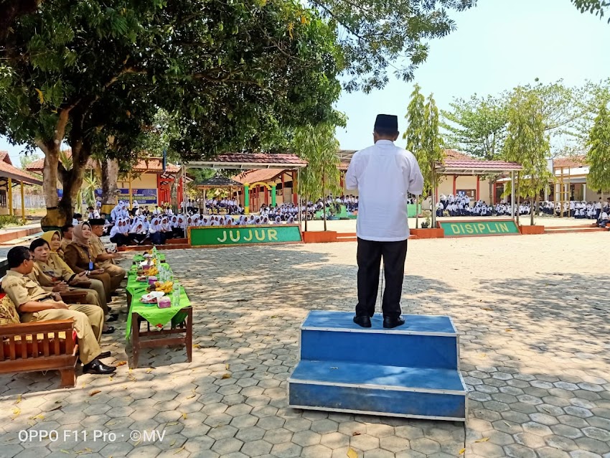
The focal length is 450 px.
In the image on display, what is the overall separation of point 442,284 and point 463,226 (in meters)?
10.5

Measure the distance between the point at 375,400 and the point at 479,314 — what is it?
3.54m

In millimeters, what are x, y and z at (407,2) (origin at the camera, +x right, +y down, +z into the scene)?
(1978, -4350, 8594)

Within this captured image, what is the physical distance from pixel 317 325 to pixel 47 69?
18.7 feet

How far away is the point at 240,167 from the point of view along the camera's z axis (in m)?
14.6

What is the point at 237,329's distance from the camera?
5504 mm

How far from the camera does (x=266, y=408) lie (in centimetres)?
347

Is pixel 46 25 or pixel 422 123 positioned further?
pixel 422 123

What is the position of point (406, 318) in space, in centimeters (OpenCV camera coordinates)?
(88, 78, 389)

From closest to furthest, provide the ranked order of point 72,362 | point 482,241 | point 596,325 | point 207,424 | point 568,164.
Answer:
point 207,424, point 72,362, point 596,325, point 482,241, point 568,164

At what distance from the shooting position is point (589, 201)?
115 feet

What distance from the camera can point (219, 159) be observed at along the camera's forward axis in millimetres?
14109

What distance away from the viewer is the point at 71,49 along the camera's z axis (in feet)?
24.3

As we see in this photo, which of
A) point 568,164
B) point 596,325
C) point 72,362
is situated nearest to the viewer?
point 72,362

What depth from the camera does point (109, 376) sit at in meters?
4.11

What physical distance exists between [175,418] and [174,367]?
111 centimetres

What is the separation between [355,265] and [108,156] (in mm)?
7221

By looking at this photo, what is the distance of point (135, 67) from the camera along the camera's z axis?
8.25 metres

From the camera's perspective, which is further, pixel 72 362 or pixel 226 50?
pixel 226 50

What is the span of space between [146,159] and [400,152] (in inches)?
867

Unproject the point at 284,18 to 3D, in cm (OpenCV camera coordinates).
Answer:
(-35, -363, 770)

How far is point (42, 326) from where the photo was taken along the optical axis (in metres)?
3.68

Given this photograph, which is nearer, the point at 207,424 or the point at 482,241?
the point at 207,424
